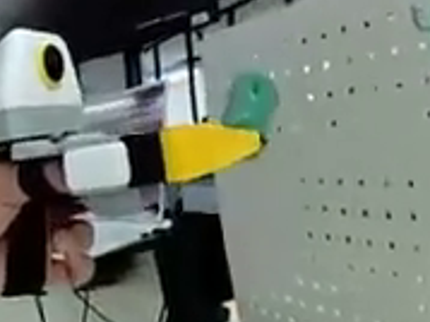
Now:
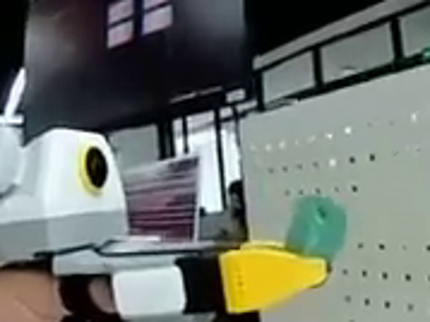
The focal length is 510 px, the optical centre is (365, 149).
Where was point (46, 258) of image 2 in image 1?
[6, 147]
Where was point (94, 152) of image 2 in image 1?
[51, 49]
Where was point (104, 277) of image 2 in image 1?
[57, 158]
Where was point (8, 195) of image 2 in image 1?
out of view
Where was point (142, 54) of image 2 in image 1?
out of view
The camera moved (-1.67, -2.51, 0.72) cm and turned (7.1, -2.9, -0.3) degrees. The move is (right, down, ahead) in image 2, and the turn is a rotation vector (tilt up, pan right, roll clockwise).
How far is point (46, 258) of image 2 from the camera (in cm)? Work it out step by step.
Match in image 1: (6, 147)
Lens distortion: too large to triangulate
Estimated depth ≈ 21.0 cm
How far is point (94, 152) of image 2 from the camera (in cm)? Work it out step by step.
Match in image 1: (51, 49)
Lens distortion: too large to triangulate
Estimated depth ≈ 24.6 cm
